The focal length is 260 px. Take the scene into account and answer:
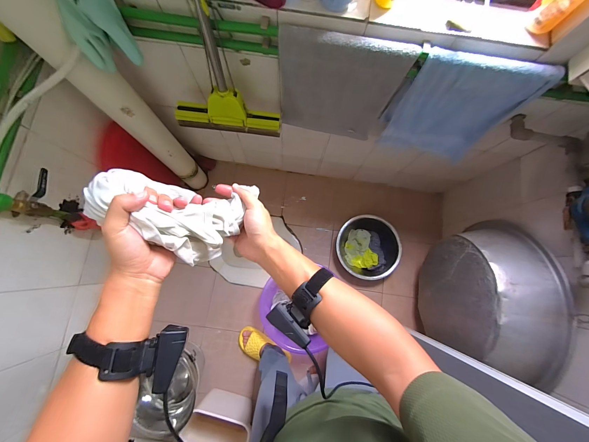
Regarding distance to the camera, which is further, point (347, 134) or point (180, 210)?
point (347, 134)

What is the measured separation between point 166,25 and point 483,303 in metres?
1.223

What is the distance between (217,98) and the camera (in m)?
0.725

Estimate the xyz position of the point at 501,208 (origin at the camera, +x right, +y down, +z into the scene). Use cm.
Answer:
(85.1, -5.0, 105.2)

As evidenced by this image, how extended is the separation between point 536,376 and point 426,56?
3.046 feet

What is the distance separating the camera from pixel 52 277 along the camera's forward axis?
30.12 inches

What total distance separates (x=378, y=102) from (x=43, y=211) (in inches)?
38.21

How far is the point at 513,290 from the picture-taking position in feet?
2.636

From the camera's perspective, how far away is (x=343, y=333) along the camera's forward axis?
332 mm

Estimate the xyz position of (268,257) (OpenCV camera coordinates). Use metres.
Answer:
(-0.040, 0.055, 0.390)

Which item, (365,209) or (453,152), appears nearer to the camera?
(453,152)

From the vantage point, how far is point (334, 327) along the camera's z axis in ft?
1.108

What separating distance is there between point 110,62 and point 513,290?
126.2 centimetres

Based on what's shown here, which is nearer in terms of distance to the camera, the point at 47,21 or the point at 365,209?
the point at 47,21

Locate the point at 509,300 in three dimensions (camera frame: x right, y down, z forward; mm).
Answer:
(671, 247, 797)

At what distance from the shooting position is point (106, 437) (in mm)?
250

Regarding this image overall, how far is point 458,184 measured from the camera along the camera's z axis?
1.282 meters

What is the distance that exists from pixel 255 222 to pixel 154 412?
1054mm

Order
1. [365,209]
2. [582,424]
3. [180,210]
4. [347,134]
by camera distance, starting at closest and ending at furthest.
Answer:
1. [180,210]
2. [582,424]
3. [347,134]
4. [365,209]

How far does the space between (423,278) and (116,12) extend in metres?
1.405

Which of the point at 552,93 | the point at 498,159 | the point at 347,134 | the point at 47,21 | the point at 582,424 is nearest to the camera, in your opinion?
the point at 582,424

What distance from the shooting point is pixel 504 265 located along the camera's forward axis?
0.849m

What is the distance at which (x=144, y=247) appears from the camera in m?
0.308
